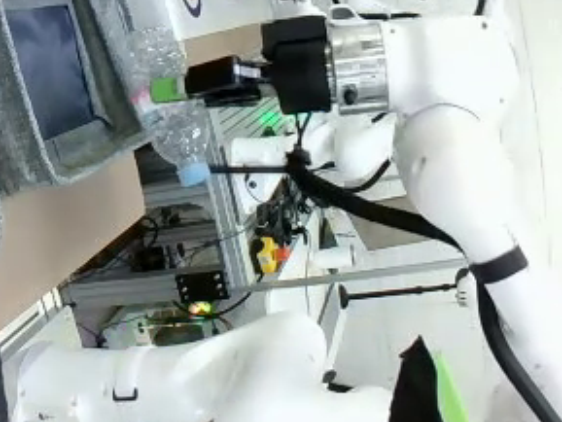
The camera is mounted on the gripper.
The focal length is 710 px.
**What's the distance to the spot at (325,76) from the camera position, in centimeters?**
63.8 cm

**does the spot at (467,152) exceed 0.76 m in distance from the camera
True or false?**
false

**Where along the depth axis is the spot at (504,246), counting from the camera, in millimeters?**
605 mm

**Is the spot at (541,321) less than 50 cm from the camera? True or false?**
false

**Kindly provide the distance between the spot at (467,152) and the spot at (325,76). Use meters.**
0.146 m

